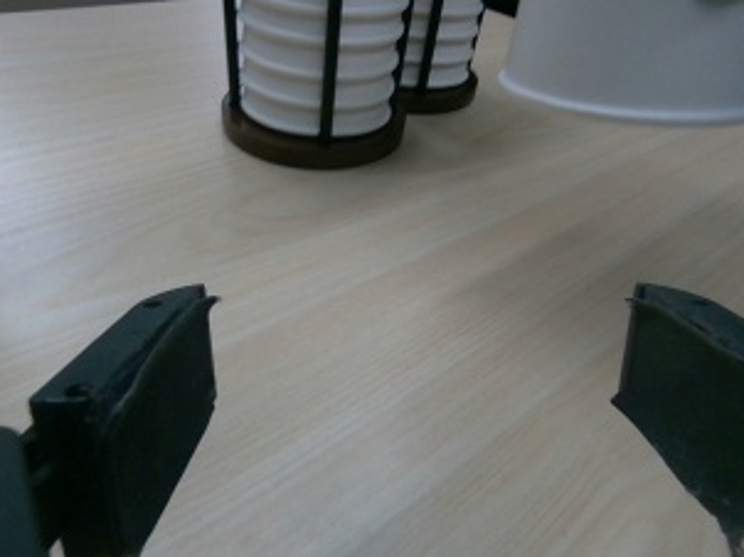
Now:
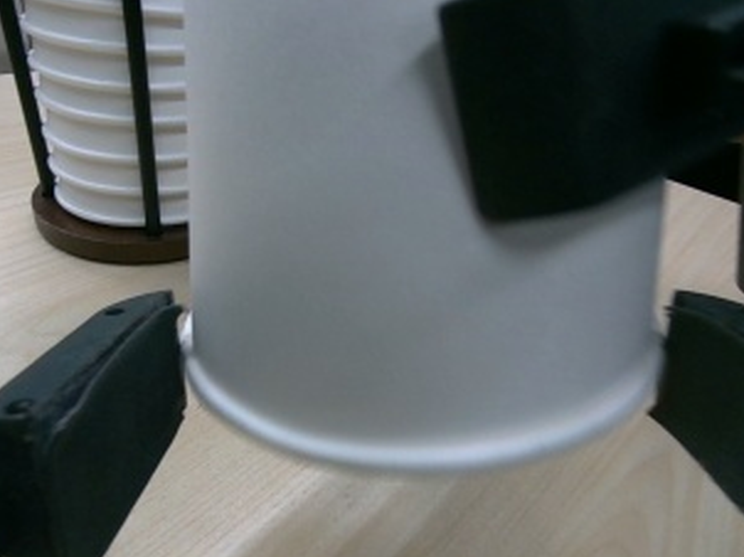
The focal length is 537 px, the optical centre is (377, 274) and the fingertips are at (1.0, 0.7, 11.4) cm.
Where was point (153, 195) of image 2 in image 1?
[329, 109]
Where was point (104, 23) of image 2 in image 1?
out of view
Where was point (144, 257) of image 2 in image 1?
[317, 162]
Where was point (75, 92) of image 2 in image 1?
[273, 13]
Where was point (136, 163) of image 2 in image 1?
[319, 79]
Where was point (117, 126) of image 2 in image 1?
[307, 45]
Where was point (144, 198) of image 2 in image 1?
[321, 111]
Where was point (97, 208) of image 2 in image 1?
[279, 117]
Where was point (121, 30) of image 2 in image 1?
out of view
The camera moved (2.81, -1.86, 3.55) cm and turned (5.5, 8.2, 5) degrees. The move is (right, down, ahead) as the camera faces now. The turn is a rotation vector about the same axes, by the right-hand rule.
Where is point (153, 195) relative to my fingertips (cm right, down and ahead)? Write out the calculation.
Match in image 1: (329, 109)
Lens distortion: small
With the camera's turn undone = (329, 109) rotated by (-5.5, -8.2, -5) degrees = (240, 169)
Parallax in x = 240 − 153 = 87 px
Pixels from centre = 240 − 377 = -137 px
Depth = (focal length × move right − pixels from centre × move ahead) / parallax = (537 × 2.81 − (-137) × 3.55) / 87 = (1508.97 − (-486.35)) / 87 = 1995.32 / 87 = 22.9 cm
Right of the camera = (x − centre x) × depth / focal length = (153 − 377) × 22.9 / 537 = -9.6 cm
Down from the camera = (y − centre y) × depth / focal length = (195 − 274) × 22.9 / 537 = -3.4 cm
From the fingertips = (right, down, depth) − fingertips = (-9.6, -3.4, 22.9) − (1.0, 0.7, 11.4) = (-10.6, -4.1, 11.5) cm
Would closing now pinch that exact spot? no
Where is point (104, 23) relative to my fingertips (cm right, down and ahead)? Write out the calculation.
Match in image 1: out of view, so can't triangulate
Depth by eye ≈ 19.3 cm
Right of the camera = (x − centre x) × depth / focal length = (104 − 377) × 19.3 / 537 = -9.8 cm
Down from the camera = (y − centre y) × depth / focal length = (23 − 274) × 19.3 / 537 = -9.0 cm
From the fingertips = (right, down, depth) − fingertips = (-9.8, -9.0, 19.3) − (1.0, 0.7, 11.4) = (-10.8, -9.7, 7.9) cm
Would closing now pinch that exact spot? no
